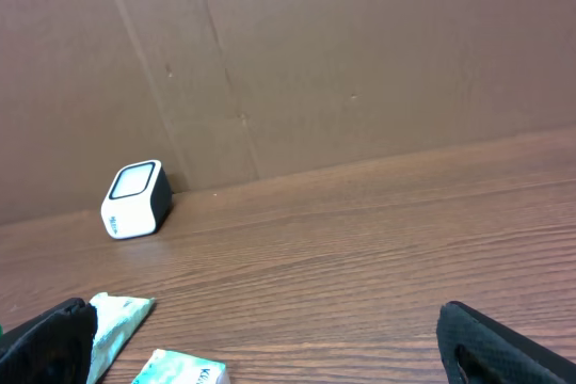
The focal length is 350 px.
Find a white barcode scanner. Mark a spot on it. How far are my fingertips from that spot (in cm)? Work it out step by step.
Where the fingertips would meet: at (272, 317), depth ≈ 9.5 cm
White barcode scanner: at (138, 202), depth ≈ 54.9 cm
Forward = object depth - fingertip depth = 54.9 - 9.5 = 45.4 cm
Right of the fingertips ≈ -21.5 cm
Down from the fingertips ≈ -1.7 cm
Straight-line distance = √(forward² + right² + down²) = √(45.4² + (-21.5)² + (-1.7)²) = 50.3 cm
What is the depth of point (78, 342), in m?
0.088
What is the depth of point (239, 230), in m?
0.507
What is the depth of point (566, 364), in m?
0.062
